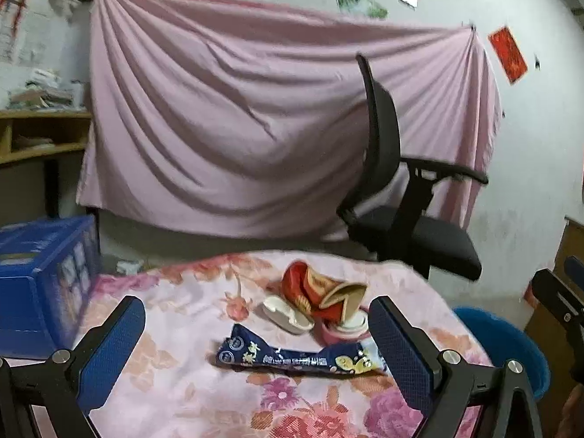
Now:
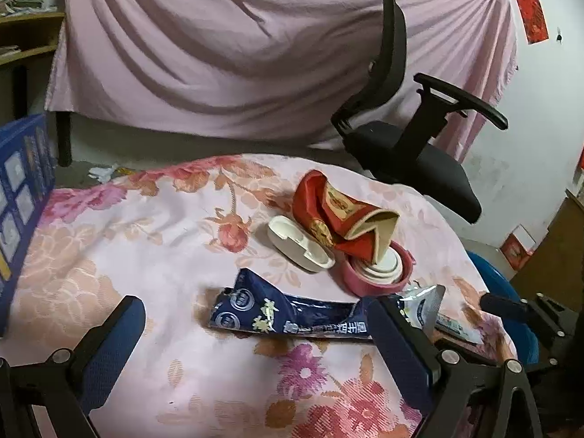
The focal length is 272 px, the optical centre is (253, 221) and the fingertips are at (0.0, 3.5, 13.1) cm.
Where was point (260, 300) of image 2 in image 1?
[247, 343]
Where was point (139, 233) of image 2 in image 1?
[169, 307]
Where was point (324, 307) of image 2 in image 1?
[302, 355]
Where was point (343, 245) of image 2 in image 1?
[319, 313]
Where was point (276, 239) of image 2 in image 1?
[268, 311]
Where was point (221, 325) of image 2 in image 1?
[222, 360]
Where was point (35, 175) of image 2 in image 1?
[89, 261]
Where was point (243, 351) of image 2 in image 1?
[238, 380]
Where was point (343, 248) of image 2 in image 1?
[320, 314]
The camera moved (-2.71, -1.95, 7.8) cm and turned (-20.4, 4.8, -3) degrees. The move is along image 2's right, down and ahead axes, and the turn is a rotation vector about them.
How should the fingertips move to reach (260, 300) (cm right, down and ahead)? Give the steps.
Same point in image 1: (247, 343)
Lens distortion: too large to triangulate
Depth by eye ≈ 13.0 cm
Right of the camera = (x - centre x) · depth / focal length = (260 - 253) · 13.0 / 272 = 0.3 cm
Down from the camera = (y - centre y) · depth / focal length = (300 - 221) · 13.0 / 272 = 3.8 cm
Offset = (right, down, depth) - fingertips = (0.3, 3.8, 13.0) - (0.0, 3.5, 13.1) = (0.3, 0.3, -0.1) cm
Between the fingers? yes
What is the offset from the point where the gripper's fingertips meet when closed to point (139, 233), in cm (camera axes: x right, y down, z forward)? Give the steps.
Same point in image 1: (169, 307)
Lens distortion: too large to triangulate
Depth by eye ≈ 17.9 cm
Right of the camera ≈ -8.0 cm
Down from the camera ≈ 0.9 cm
Offset = (right, down, depth) - fingertips = (-8.0, 0.9, 17.9) - (0.0, 3.5, 13.1) = (-8.0, -2.6, 4.8) cm
Between the fingers? no
